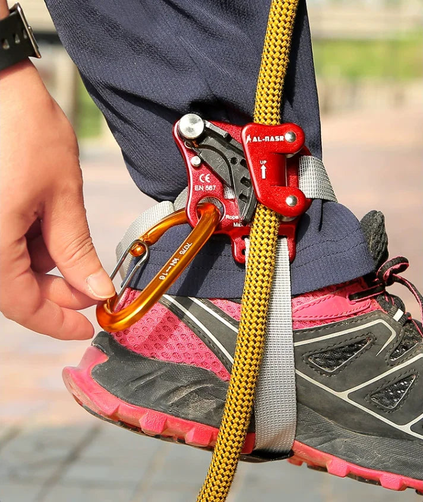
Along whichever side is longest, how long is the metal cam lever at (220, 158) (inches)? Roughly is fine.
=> about 2 in
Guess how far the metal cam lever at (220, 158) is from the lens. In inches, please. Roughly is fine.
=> about 22 in
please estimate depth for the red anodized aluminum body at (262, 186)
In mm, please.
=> about 555 mm
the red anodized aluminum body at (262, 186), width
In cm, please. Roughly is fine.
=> about 7 cm
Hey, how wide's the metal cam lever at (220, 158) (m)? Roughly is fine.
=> about 0.02 m
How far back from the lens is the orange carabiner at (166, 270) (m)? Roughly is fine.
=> about 0.55 m
